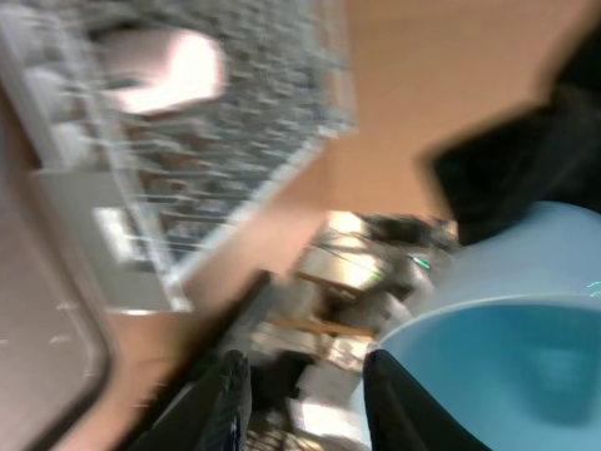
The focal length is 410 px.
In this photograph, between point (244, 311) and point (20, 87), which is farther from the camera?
point (244, 311)

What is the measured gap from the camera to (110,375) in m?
0.407

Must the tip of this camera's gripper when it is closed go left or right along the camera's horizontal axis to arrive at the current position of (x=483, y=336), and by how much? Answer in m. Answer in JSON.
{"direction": "right", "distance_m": 0.045}

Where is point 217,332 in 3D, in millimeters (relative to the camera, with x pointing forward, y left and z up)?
(579, 118, -152)

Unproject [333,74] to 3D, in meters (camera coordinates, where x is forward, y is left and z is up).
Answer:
(0.691, -0.057, 0.256)

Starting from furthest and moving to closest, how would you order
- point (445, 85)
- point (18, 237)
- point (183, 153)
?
point (445, 85), point (183, 153), point (18, 237)

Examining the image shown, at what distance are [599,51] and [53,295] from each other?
43.0 centimetres

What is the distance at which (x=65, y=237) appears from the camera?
35.7 centimetres

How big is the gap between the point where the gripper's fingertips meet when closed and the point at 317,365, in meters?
0.406

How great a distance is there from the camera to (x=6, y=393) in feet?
1.081

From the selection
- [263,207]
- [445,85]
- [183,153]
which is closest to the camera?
[183,153]

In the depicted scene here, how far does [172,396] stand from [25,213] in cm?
27.9

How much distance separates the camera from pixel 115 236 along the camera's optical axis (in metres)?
0.348

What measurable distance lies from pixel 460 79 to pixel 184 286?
0.587 meters

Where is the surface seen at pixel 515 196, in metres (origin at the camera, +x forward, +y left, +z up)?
(0.152, -0.081, 0.011)

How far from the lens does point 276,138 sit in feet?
2.124

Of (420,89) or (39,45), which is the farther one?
(420,89)

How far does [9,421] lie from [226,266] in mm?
312

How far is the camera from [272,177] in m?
0.630

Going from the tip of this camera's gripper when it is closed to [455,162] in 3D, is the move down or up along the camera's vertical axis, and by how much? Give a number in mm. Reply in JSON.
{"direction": "up", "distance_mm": 60}

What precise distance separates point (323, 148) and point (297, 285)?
5.520ft

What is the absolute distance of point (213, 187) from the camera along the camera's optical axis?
0.528 meters

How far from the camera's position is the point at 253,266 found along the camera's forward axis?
2.177ft

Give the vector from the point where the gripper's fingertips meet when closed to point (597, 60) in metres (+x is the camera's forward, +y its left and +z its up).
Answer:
(0.107, -0.150, 0.117)

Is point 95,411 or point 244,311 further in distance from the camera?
point 244,311

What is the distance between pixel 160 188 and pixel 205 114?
11.7 cm

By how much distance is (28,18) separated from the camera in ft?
0.872
